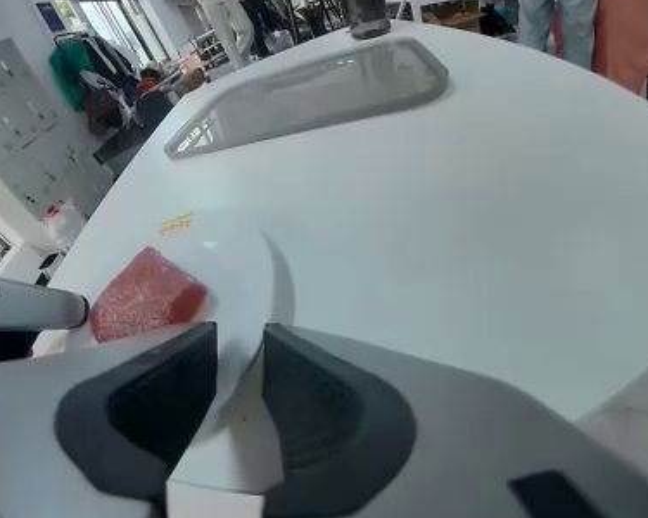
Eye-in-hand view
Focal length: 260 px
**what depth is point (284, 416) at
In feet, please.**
0.3

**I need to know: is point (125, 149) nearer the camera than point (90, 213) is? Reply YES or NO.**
NO

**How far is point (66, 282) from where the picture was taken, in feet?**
0.6

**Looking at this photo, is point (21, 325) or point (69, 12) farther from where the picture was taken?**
point (69, 12)

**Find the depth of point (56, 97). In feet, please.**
4.7

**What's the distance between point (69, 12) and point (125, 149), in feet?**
8.8

